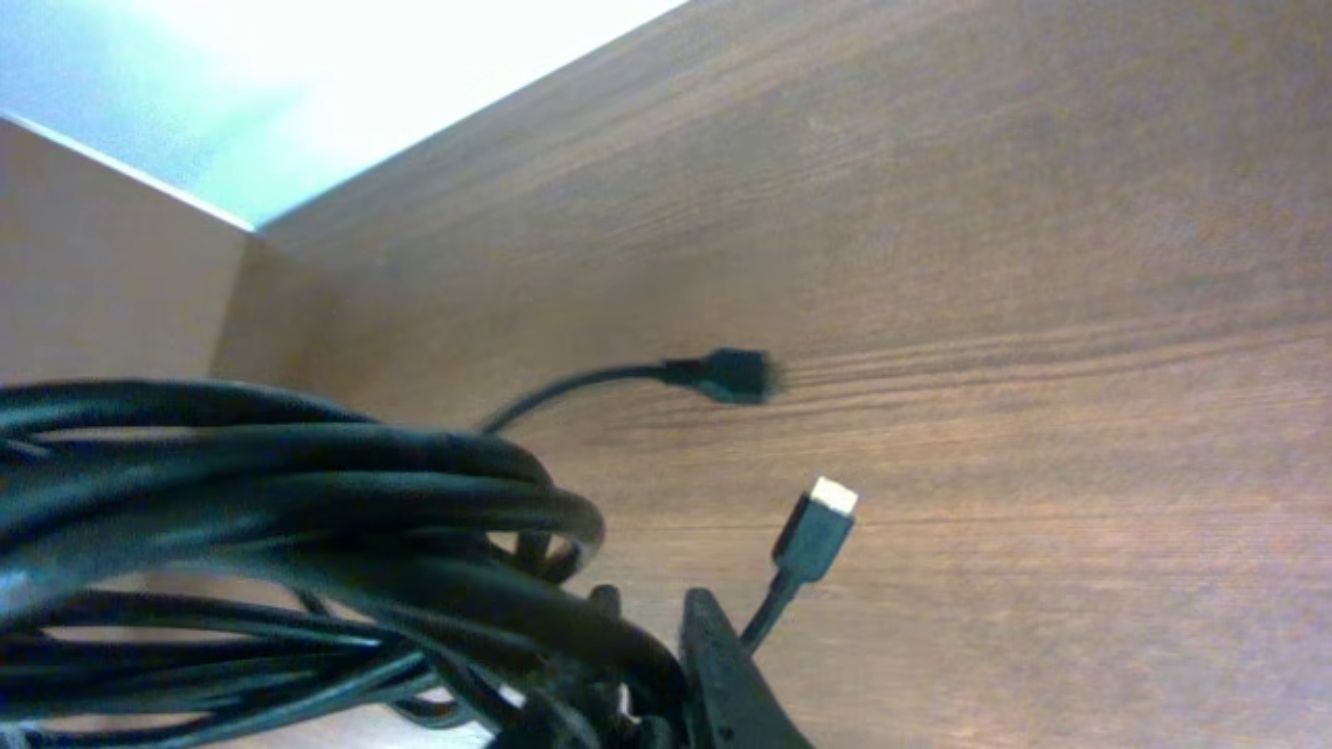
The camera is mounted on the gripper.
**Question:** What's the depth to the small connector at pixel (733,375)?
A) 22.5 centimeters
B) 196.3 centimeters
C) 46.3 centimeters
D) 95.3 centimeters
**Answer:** C

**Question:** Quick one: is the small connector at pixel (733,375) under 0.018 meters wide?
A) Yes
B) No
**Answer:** B

